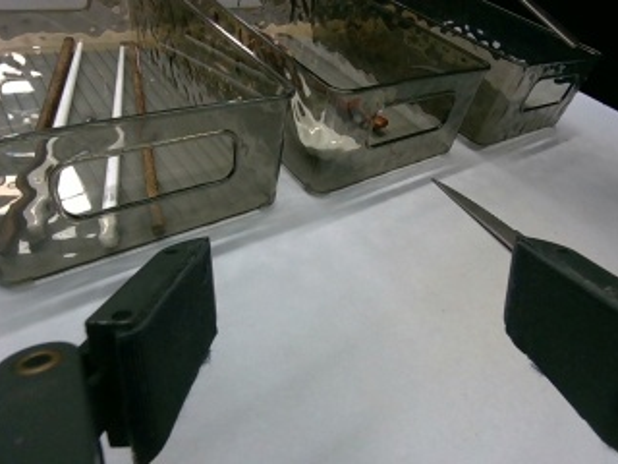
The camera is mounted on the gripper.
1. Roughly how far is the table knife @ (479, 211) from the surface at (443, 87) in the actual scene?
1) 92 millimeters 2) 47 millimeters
1)
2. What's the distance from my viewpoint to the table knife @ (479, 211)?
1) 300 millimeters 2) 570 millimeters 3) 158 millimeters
1)
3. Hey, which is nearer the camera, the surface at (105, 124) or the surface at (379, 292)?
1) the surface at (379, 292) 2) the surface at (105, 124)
2)
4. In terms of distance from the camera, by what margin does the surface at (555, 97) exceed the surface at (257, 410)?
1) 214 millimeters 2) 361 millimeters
1)
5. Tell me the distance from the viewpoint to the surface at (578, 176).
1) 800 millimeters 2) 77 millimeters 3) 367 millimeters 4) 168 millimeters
3)
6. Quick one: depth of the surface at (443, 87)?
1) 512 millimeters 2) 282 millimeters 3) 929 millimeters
2)
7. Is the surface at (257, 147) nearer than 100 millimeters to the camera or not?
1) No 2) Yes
1)
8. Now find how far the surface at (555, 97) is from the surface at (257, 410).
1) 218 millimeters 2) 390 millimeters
2)
